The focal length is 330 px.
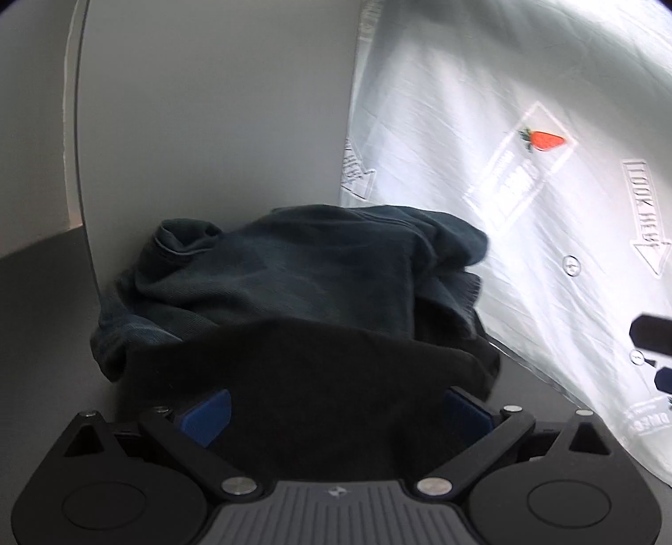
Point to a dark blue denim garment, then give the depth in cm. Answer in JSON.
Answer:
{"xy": [293, 273], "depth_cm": 23.5}

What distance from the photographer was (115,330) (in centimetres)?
18.3

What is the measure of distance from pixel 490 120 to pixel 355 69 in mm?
212

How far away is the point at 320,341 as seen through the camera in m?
0.184

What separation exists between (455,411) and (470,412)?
0.53 inches

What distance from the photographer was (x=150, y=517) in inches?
1.61

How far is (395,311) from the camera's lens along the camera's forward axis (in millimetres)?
247

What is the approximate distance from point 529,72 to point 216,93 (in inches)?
15.45

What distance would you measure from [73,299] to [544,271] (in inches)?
24.58

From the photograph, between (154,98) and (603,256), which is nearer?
(154,98)

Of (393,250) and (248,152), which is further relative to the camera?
(248,152)

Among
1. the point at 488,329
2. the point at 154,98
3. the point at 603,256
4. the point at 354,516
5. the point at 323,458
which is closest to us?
the point at 354,516

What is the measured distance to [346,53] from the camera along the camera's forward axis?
0.412 meters

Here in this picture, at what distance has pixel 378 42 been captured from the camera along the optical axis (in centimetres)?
43.2

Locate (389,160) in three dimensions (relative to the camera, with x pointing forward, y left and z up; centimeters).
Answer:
(48.9, -8.2, 17.5)

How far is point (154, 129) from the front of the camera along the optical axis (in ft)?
0.837

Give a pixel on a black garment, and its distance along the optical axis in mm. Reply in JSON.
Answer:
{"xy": [319, 388], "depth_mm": 178}

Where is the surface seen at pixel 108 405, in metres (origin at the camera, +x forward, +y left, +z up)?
(0.233, 0.209, -0.115)

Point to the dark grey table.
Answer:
(36, 344)

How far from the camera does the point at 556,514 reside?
3.9 cm
